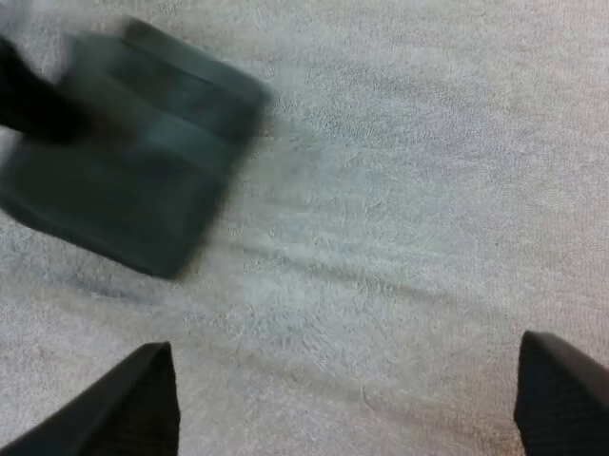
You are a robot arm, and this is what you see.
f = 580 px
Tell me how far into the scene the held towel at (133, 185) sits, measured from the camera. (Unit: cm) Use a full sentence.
The held towel at (133, 185) sits 44.1 cm from the camera.
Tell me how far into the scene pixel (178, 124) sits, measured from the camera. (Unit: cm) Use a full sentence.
Pixel (178, 124) sits 44.9 cm from the camera.
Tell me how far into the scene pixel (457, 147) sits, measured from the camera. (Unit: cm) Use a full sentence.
Pixel (457, 147) sits 39.4 cm from the camera.
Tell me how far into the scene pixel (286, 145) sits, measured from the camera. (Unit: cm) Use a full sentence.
Pixel (286, 145) sits 42.3 cm from the camera.
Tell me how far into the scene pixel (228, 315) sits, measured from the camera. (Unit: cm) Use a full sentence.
Pixel (228, 315) sits 39.6 cm from the camera.
